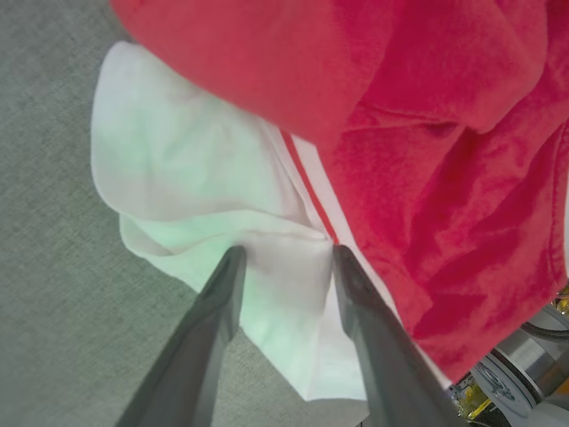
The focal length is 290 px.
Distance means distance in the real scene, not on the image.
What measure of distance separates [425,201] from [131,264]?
139mm

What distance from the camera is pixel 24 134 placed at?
0.10 meters

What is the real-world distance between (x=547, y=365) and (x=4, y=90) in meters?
0.57

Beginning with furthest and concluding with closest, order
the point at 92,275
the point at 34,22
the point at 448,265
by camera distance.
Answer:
the point at 448,265 → the point at 92,275 → the point at 34,22

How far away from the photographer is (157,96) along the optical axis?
0.10 m

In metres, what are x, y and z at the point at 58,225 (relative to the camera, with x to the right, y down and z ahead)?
(-0.089, 0.005, 0.114)

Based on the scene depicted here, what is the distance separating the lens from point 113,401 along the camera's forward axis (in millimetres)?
135

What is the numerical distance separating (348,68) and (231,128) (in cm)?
4.6

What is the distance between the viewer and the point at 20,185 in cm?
10.9

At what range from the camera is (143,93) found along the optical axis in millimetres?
100

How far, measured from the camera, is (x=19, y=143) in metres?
0.10

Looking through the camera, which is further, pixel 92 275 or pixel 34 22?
pixel 92 275

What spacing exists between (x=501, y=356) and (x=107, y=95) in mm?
504

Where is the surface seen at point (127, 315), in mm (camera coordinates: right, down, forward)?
(-68, 44, 127)

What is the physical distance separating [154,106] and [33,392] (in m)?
0.14

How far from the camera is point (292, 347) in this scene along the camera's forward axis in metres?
0.12

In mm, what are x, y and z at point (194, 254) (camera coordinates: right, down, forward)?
(-35, 16, 114)

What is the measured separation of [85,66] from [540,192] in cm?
22.6

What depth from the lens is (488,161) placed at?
137 millimetres

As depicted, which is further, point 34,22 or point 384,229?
point 384,229

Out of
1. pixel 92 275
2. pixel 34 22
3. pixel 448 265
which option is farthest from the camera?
pixel 448 265

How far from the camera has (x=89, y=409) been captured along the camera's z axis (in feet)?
0.44

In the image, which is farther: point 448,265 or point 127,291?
point 448,265
